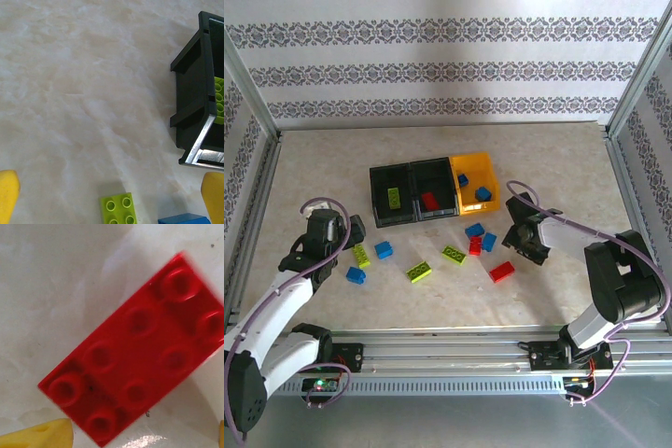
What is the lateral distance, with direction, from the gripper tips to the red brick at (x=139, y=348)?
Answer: left 0.2 centimetres
